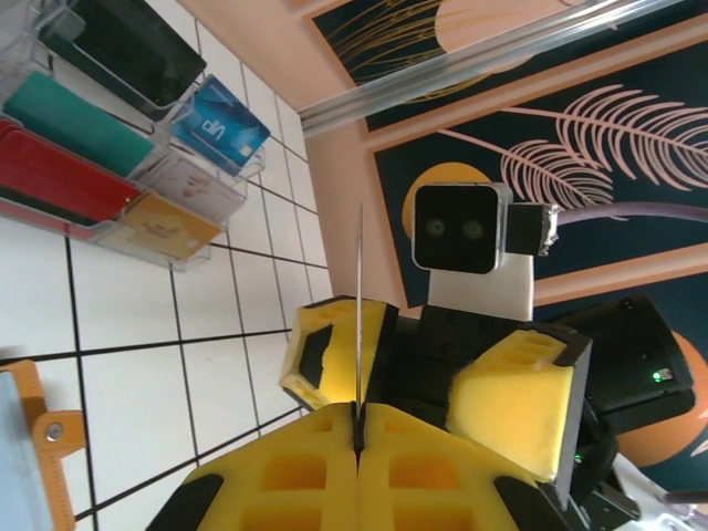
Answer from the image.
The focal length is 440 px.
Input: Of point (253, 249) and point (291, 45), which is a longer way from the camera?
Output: point (291, 45)
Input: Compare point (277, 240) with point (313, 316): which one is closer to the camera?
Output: point (313, 316)
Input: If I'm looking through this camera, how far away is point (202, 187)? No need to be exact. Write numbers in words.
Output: thirty-six centimetres
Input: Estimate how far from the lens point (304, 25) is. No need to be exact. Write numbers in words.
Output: sixty-four centimetres
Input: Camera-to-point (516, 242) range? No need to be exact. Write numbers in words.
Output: twenty centimetres
